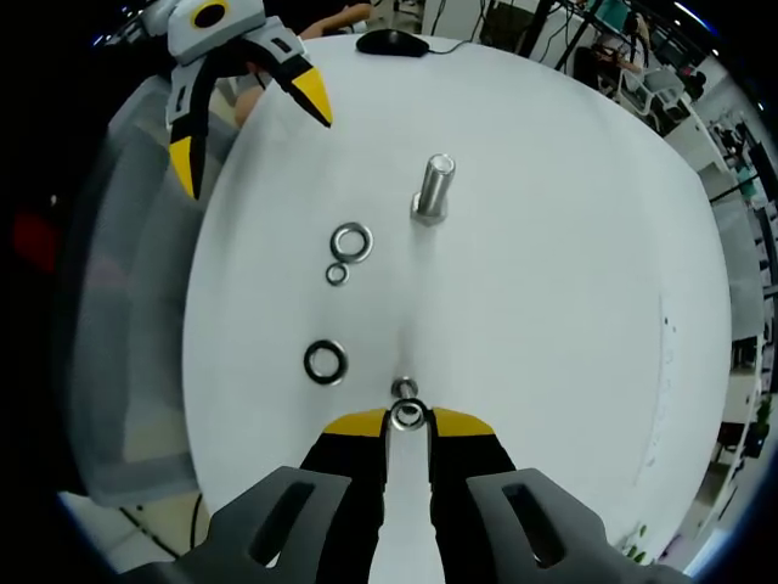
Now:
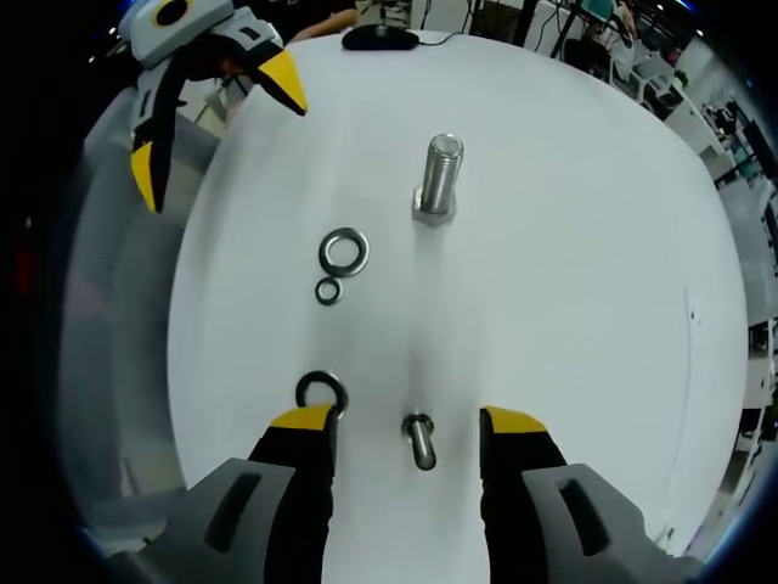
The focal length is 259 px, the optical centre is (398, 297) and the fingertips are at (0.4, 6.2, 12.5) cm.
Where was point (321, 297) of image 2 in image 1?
[330, 278]
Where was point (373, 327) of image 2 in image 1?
[373, 306]
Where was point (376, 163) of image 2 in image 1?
[382, 167]
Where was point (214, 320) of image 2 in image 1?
[232, 294]
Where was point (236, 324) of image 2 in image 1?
[253, 298]
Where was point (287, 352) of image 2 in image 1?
[298, 323]
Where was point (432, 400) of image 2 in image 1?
[418, 369]
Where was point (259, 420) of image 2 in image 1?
[270, 386]
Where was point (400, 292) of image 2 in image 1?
[396, 278]
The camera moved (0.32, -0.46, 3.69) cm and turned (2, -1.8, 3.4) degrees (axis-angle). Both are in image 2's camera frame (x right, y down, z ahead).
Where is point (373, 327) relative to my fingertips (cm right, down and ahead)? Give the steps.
Match in image 1: (373, 306)
Lens distortion: small
With the camera's turn undone = (373, 306) rotated by (-2, 1.8, -3.4) degrees = (382, 316)
Disparity in y = 316 − 327 = -11 px
Pixels from centre = 316 − 297 = 19 px
Depth = (focal length × move down − pixels from centre × move ahead) ÷ disparity = (259 × (-0.46) − 19 × 3.69) ÷ (-11) = (-119.14 − 70.11) ÷ (-11) = -189.25 ÷ (-11) = 17.2 cm
Right of the camera = (x − centre x) × depth ÷ focal length = (373 − 398) × 17.2 ÷ 259 = -1.7 cm
Down from the camera = (y − centre y) × depth ÷ focal length = (327 − 297) × 17.2 ÷ 259 = 2.0 cm
Offset = (right, down, depth) − fingertips = (-1.7, 2.0, 17.2) − (0.4, 6.2, 12.5) = (-2.1, -4.2, 4.7) cm
Would closing now pinch that exact spot? no
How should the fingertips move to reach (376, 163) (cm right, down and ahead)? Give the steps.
Match in image 1: (382, 167)
Lens distortion: small
With the camera's turn undone = (382, 167) rotated by (-2, 1.8, -3.4) degrees = (383, 179)
Disparity in y = 179 − 163 = 16 px
Pixels from centre = 179 − 297 = -118 px
Depth = (focal length × move down − pixels from centre × move ahead) ÷ disparity = (259 × (-0.46) − (-118) × 3.69) ÷ 16 = (-119.14 − (-435.42)) ÷ 16 = 316.28 ÷ 16 = 19.8 cm
Right of the camera ≈ -1.9 cm
Down from the camera ≈ -11.3 cm
Offset = (right, down, depth) − fingertips = (-1.9, -11.3, 19.8) − (0.4, 6.2, 12.5) = (-2.3, -17.5, 7.3) cm
Would closing now pinch that exact spot? no
